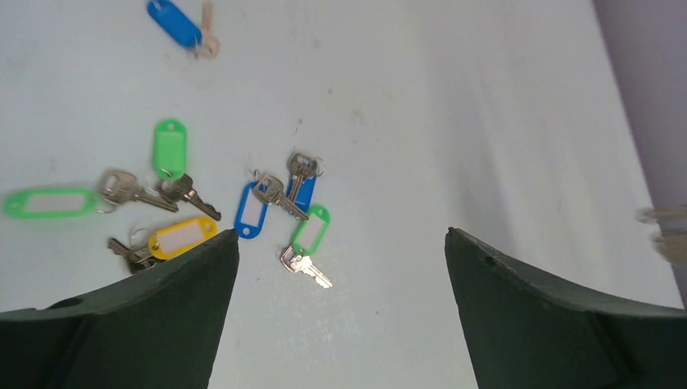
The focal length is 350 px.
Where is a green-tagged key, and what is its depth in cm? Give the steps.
Pixel: (311, 231)
Endpoints: (299, 255), (323, 207)
Size in the image = sqrt((323 - 299)**2 + (255 - 207)**2) = 54 px
Real size ~ 4.8 cm
Distance = focal length * real size / size in the image = 350 * 4.8 / 54 = 31.1 cm
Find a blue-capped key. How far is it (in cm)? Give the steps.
Pixel: (251, 212)
Endpoints: (239, 207), (265, 214)
Size in the image = sqrt((265 - 239)**2 + (214 - 207)**2) = 27 px
Real size ~ 2.2 cm
Distance = focal length * real size / size in the image = 350 * 2.2 / 27 = 28.5 cm
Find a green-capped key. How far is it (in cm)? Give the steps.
Pixel: (170, 129)
Endpoints: (170, 119), (170, 179)
Size in the image = 179 - 119 = 60 px
Real size ~ 4.8 cm
Distance = focal length * real size / size in the image = 350 * 4.8 / 60 = 28.0 cm
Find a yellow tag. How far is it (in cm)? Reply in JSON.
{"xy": [177, 238], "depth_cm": 25.8}
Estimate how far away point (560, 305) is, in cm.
7.2
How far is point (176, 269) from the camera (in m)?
0.098
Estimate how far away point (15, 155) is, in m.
0.225
